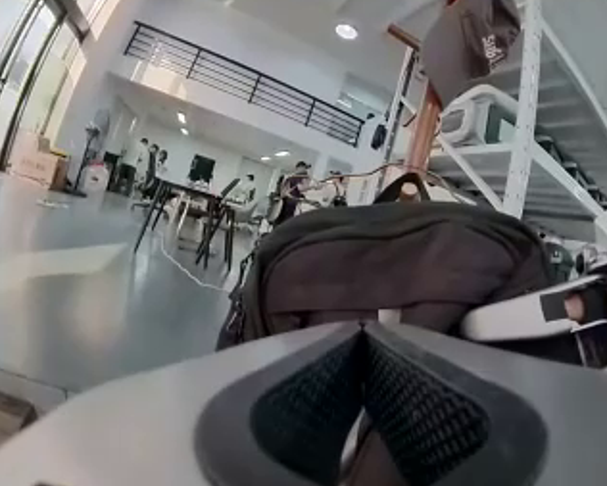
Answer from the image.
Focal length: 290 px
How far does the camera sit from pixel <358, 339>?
roughly 10 cm
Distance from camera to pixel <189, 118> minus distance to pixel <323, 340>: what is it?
roughly 532 cm
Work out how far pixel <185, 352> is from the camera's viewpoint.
roughly 145 cm
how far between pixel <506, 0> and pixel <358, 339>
roughly 49 cm
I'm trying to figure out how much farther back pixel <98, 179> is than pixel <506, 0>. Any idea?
roughly 470 cm
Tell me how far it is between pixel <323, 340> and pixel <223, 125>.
roughly 620 cm
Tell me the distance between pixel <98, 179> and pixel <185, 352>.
roughly 508 cm
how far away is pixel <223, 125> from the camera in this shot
roughly 557 cm
